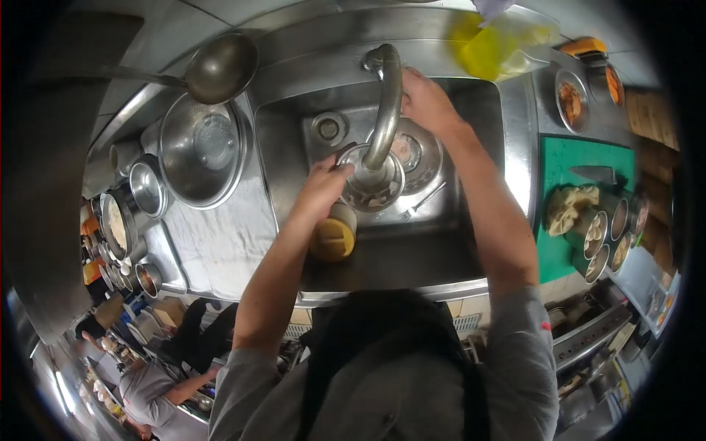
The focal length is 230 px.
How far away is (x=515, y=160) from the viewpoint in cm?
36.9

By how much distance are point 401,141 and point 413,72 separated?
0.33m

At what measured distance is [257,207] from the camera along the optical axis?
47.9cm

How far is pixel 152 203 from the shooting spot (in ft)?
1.48

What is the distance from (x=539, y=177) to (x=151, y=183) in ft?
3.12

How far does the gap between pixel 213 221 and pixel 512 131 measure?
0.73 metres

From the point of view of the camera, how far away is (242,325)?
271 mm

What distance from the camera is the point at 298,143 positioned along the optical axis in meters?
0.68

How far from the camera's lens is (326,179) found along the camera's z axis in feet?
1.15

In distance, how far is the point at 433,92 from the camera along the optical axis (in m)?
0.29

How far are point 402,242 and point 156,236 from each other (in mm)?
929

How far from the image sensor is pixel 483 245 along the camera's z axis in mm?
269

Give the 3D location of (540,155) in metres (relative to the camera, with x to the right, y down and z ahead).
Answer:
(0.430, -0.135, 0.332)

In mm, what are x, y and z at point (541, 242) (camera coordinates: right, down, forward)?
(467, 59, 371)

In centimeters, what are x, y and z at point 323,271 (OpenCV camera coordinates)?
(-5.9, 16.8, 69.5)

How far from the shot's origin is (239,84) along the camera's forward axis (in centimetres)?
27.0

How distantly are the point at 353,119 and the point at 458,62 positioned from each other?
390mm

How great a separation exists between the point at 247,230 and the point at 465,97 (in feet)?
2.14
